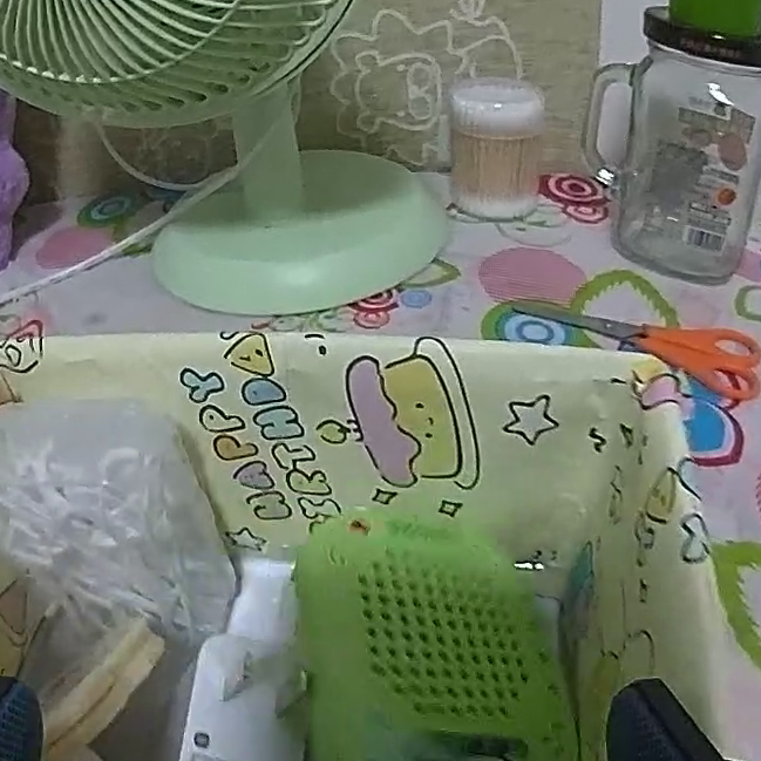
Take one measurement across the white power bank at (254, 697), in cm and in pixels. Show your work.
Real size ≈ 2.4 cm
Endpoints: (191, 692), (299, 702)
Apparent size = √((299 - 191)² + (702 - 692)²) = 108 px
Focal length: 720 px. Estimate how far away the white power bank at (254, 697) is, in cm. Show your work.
Distance from the camera = focal length × real size / apparent size = 720 × 2.4 / 108 = 16.0 cm
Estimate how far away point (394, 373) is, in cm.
17.6
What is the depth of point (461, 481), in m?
0.194
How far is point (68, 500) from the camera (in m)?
0.184
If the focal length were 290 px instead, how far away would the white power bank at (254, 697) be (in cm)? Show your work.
Distance from the camera = focal length × real size / apparent size = 290 × 2.4 / 108 = 6.4 cm
